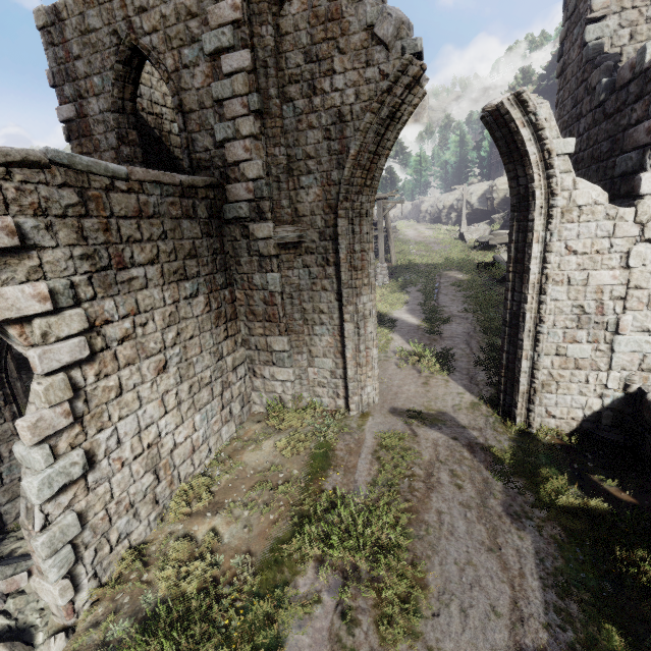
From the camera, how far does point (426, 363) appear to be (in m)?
10.2

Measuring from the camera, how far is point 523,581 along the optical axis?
4.64 m

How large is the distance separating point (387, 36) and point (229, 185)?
4.33 metres

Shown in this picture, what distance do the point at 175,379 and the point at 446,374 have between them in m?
7.28

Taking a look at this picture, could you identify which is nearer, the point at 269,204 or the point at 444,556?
the point at 444,556

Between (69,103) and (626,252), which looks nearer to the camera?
(626,252)

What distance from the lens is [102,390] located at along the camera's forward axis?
529 centimetres

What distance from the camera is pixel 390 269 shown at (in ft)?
73.8

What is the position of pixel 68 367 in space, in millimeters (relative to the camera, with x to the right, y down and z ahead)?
(-3782, 616, 4811)

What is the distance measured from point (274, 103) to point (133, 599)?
9.57m

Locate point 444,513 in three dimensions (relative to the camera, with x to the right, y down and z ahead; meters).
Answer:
(2.11, 3.33, 5.75)

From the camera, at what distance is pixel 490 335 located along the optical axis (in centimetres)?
1183

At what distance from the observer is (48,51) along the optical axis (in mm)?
8385

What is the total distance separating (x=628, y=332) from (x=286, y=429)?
25.1 ft

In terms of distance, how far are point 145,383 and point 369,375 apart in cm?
514

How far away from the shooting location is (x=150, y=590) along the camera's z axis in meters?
5.22

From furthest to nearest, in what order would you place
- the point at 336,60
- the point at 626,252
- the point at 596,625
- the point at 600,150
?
the point at 600,150, the point at 336,60, the point at 626,252, the point at 596,625

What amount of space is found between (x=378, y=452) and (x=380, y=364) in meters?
4.10

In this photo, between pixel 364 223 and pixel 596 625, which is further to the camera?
pixel 364 223

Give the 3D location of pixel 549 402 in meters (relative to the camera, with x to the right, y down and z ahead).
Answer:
(4.98, 1.72, 7.23)

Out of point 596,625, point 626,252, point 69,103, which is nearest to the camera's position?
point 596,625

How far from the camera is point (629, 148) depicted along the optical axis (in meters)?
6.04

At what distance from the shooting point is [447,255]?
2395cm
